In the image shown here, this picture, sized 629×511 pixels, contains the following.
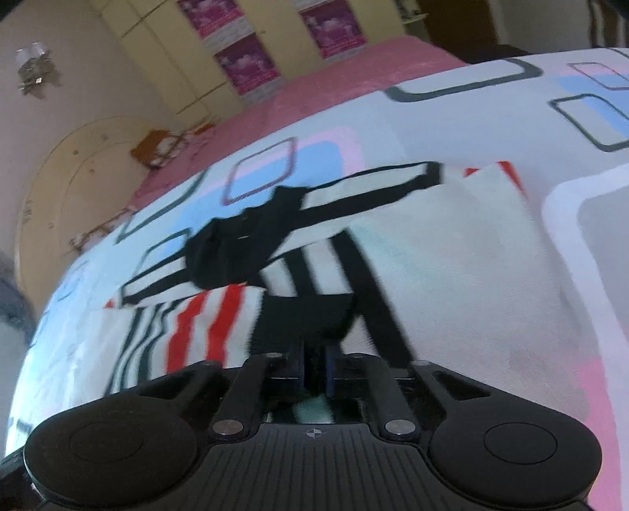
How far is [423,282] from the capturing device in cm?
16.2

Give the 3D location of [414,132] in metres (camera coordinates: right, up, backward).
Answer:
(0.104, 0.147, -0.271)

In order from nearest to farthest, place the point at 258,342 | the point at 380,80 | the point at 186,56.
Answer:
the point at 258,342, the point at 380,80, the point at 186,56

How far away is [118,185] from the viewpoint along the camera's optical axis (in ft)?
4.52

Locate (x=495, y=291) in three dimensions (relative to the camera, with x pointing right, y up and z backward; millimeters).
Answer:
(99, -10, -141)

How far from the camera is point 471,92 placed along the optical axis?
10.97 inches

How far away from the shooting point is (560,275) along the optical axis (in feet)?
0.43

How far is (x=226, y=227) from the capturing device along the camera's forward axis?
0.997 feet

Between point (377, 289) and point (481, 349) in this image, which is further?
point (377, 289)

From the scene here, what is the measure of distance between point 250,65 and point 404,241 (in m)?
2.41

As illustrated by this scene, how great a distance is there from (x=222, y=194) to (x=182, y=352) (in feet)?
0.78

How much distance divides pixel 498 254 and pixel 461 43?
122.04 inches

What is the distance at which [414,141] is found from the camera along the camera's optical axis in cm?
26.2

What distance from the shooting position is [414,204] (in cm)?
19.6

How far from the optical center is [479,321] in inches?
5.38

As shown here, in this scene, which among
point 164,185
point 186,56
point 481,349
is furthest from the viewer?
point 186,56

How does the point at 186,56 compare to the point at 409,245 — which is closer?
the point at 409,245

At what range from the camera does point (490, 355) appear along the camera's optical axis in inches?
4.88

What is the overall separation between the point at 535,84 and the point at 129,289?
0.60 meters

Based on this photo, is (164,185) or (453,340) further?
(164,185)

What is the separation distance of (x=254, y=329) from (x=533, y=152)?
271 millimetres

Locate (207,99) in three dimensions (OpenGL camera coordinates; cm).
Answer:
(-90.4, 145.5, -204.0)

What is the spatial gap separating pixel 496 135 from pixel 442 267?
0.17 metres
